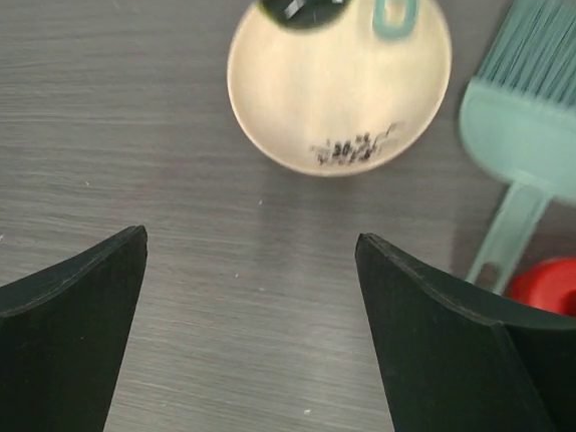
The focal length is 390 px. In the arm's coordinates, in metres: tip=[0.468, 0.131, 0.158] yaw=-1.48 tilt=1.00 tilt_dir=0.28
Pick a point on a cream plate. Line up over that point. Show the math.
Cream plate: pixel (336, 71)
Spot straight below the gripper: (308, 235)
Error right in the picture ~ 0.022 m
Error up in the picture ~ 0.118 m
Picture right, in the arm's axes = (cos(yaw), sin(yaw)) = (cos(-1.48), sin(-1.48)) = (0.091, -0.996)
Picture up, in the arm's axes = (-sin(yaw), cos(yaw)) = (0.996, 0.091)
Move = error right * picture right + error up * picture up = 0.022 * (0.091, -0.996) + 0.118 * (0.996, 0.091) = (0.120, -0.011) m
New position = tip + move = (0.468, 0.131) + (0.120, -0.011) = (0.588, 0.120) m
Distance to move = sqrt(0.120**2 + (-0.011)**2) = 0.121 m
Already lined up (within 0.02 m)? 0.121 >= 0.02, so no
